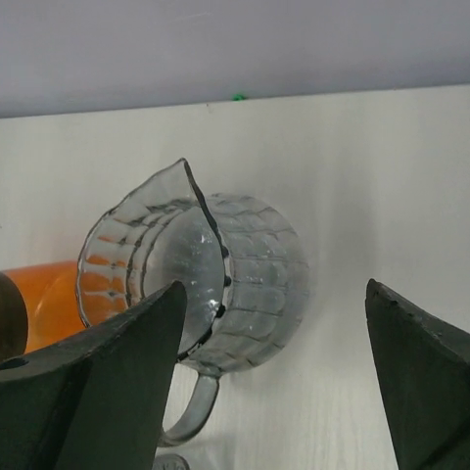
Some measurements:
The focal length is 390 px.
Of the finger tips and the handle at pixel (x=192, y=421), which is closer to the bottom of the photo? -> the handle at pixel (x=192, y=421)
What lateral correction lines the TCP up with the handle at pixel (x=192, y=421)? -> 5.5 centimeters to the left
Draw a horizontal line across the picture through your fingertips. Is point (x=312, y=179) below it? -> no
